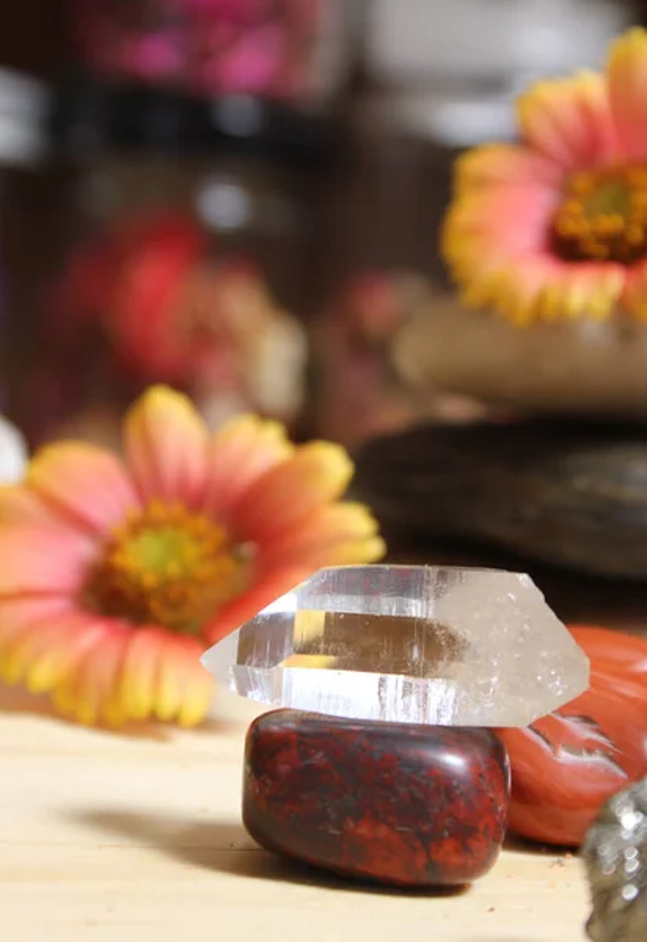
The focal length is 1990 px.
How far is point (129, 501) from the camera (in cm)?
25.3
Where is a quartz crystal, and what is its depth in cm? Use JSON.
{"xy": [407, 647], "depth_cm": 19.1}
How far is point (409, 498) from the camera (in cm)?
30.9
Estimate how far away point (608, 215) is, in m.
0.265
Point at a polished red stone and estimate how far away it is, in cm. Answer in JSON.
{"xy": [376, 798], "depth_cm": 18.4}
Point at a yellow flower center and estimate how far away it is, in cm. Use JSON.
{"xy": [167, 570], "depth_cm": 24.3}
